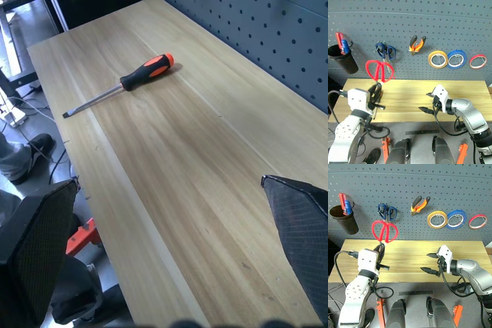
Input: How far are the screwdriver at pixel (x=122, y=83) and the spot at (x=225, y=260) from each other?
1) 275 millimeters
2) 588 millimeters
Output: 1)
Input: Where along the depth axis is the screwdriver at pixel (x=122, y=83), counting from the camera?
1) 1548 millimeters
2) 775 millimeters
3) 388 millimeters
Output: 3)
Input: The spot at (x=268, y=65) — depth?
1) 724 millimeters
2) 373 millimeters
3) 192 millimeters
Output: 2)
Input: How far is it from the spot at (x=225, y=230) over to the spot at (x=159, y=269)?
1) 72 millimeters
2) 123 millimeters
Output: 1)
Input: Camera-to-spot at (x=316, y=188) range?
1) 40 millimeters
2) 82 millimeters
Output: 2)
